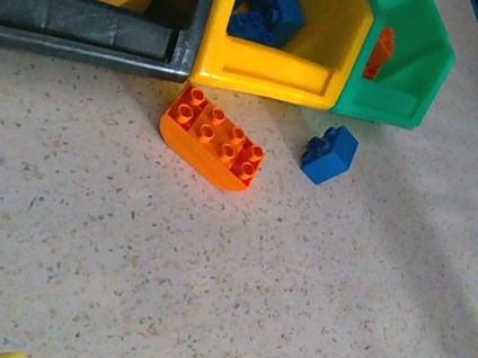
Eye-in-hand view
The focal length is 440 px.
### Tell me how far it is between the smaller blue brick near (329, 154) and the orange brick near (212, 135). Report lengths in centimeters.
9.5

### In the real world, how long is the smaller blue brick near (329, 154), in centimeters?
4.3

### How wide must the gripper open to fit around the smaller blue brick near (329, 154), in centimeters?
3.1

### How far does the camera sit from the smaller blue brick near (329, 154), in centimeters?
30.0

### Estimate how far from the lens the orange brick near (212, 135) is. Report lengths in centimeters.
24.4

